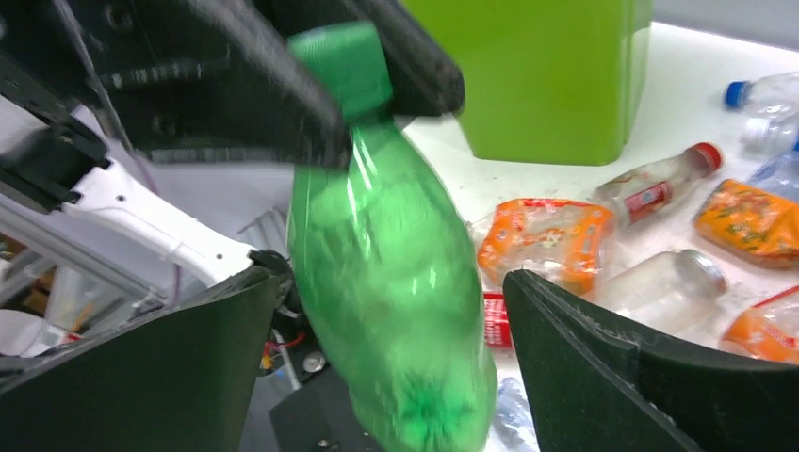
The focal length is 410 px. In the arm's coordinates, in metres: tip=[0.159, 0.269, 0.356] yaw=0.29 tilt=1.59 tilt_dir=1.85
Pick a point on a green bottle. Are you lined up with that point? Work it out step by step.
Green bottle: pixel (381, 249)
Going straight down, the gripper lands at: (388, 275)
Gap right in the picture ≈ 0.015 m
Gap up in the picture ≈ -0.018 m, after correcting for the viewing angle (in raw pixels, the point is above the landing spot)
Picture right, in the arm's axes = (cos(yaw), sin(yaw)) = (cos(0.29), sin(0.29)) = (0.958, 0.286)
Picture up, in the arm's axes = (-sin(yaw), cos(yaw)) = (-0.286, 0.958)
Move = gap right × picture right + gap up × picture up = 0.015 × (0.958, 0.286) + (-0.018) × (-0.286, 0.958) = (0.020, -0.013) m
Goal = tip + move = (0.159, 0.269) + (0.020, -0.013) = (0.179, 0.256) m
Distance to move = √(0.020² + (-0.013)²) = 0.024 m
Lined up (within 0.02 m)? 0.024 ≥ 0.02, so no
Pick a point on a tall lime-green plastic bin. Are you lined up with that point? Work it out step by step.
Tall lime-green plastic bin: pixel (547, 54)
Going straight down, the gripper lands at: (388, 275)
Gap right in the picture ≈ 0.121 m
Gap up in the picture ≈ 0.364 m
Picture right, in the arm's axes = (cos(yaw), sin(yaw)) = (cos(0.29), sin(0.29)) = (0.958, 0.286)
Picture up, in the arm's axes = (-sin(yaw), cos(yaw)) = (-0.286, 0.958)
Move = gap right × picture right + gap up × picture up = 0.121 × (0.958, 0.286) + 0.364 × (-0.286, 0.958) = (0.012, 0.383) m
Goal = tip + move = (0.159, 0.269) + (0.012, 0.383) = (0.171, 0.652) m
Distance to move = √(0.012² + 0.383²) = 0.383 m
Lined up (within 0.02 m)? 0.383 ≥ 0.02, so no
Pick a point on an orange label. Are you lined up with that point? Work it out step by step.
Orange label: pixel (747, 220)
Going straight down, the gripper lands at: (388, 275)
Gap right in the picture ≈ 0.248 m
Gap up in the picture ≈ 0.181 m
Picture right, in the arm's axes = (cos(yaw), sin(yaw)) = (cos(0.29), sin(0.29)) = (0.958, 0.286)
Picture up, in the arm's axes = (-sin(yaw), cos(yaw)) = (-0.286, 0.958)
Move = gap right × picture right + gap up × picture up = 0.248 × (0.958, 0.286) + 0.181 × (-0.286, 0.958) = (0.186, 0.244) m
Goal = tip + move = (0.159, 0.269) + (0.186, 0.244) = (0.345, 0.513) m
Distance to move = √(0.186² + 0.244²) = 0.307 m
Lined up (within 0.02 m)? 0.307 ≥ 0.02, so no
